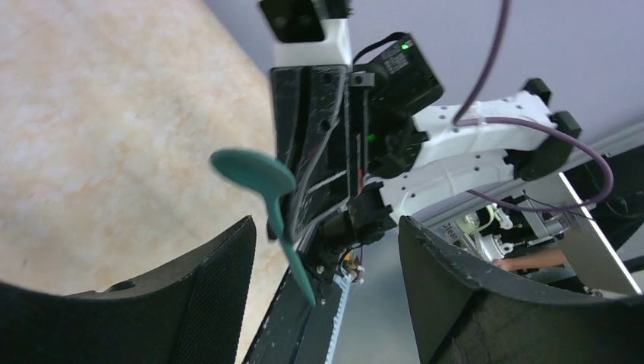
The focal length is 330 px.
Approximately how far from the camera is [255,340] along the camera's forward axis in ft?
1.344

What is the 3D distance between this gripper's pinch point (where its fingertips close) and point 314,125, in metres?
0.093

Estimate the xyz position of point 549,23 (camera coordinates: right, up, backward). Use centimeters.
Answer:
(44.0, 31.4, -64.3)

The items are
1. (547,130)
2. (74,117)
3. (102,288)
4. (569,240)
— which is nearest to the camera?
(102,288)

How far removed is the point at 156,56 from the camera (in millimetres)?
517

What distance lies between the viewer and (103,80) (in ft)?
1.379

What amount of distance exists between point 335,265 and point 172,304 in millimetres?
548

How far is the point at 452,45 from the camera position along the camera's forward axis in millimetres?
696

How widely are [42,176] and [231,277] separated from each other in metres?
0.322

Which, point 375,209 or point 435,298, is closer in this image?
point 435,298

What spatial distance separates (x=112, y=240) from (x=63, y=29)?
0.287 m

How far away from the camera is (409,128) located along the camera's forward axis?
34.0 centimetres

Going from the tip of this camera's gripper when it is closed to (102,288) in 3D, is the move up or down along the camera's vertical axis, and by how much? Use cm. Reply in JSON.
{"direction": "down", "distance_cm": 8.2}

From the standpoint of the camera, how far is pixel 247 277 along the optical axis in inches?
5.12

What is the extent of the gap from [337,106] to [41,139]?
0.317 metres

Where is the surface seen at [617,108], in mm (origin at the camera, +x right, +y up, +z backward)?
(628, 161, -703)

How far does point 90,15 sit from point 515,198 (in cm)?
102.7

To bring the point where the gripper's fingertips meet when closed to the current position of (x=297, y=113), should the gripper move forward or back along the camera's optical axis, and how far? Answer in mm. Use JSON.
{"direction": "forward", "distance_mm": 77}

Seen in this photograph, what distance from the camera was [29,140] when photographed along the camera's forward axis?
0.322 meters

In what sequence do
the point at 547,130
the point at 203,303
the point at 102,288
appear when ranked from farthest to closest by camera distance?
1. the point at 547,130
2. the point at 102,288
3. the point at 203,303

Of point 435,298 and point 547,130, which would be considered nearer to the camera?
point 435,298

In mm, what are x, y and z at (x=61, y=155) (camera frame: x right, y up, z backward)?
(-276, 27, -338)

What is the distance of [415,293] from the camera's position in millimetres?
118

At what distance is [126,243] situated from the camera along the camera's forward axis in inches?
13.63

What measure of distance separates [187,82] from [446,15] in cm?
52.3

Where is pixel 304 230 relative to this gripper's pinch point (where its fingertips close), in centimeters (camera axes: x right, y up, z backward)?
(-1.5, -1.1, -5.9)

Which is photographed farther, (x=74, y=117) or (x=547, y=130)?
(x=547, y=130)
